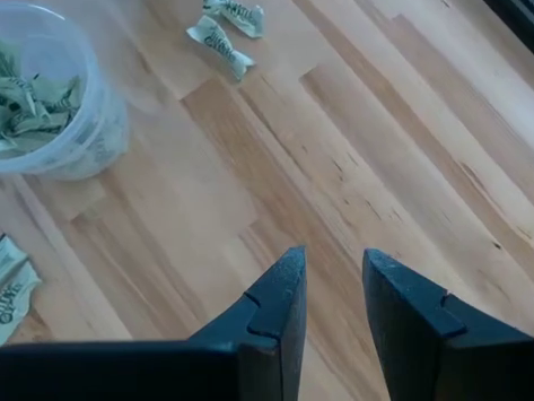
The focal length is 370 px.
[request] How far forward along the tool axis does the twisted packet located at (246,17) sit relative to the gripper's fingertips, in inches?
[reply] Approx. 10.0 in
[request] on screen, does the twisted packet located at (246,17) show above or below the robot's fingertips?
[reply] Above
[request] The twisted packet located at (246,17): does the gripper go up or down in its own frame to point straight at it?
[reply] Up
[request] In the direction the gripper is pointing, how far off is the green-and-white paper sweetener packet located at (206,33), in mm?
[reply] Approx. 240 mm
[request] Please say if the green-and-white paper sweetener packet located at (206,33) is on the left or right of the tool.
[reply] Left
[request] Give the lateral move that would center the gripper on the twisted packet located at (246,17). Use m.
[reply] Left 0.063 m
